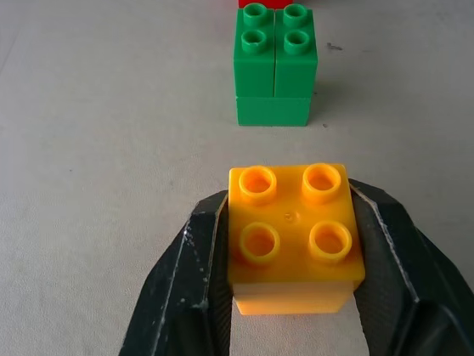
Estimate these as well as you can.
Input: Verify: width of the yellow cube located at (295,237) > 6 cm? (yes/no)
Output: no
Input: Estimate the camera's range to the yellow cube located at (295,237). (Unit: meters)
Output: about 0.082 m
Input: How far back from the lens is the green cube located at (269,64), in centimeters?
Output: about 12.4 cm
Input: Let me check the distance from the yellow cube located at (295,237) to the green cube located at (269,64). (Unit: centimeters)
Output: about 7.1 cm
